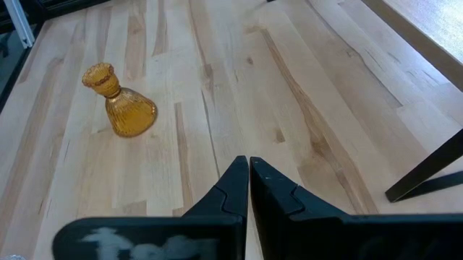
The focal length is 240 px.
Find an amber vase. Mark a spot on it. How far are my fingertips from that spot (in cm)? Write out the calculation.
Where the fingertips would meet: pixel (253, 170), depth ≈ 10.9 cm
Amber vase: pixel (131, 109), depth ≈ 31.3 cm
Forward = object depth − fingertip depth = 31.3 − 10.9 = 20.4 cm
Right of the fingertips ≈ -14.2 cm
Down from the fingertips ≈ -4.6 cm
Straight-line distance = √(forward² + right² + down²) = √(20.4² + (-14.2)² + (-4.6)²) = 25.3 cm
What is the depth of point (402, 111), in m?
0.27
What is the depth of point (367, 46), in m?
0.34
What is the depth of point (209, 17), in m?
0.46
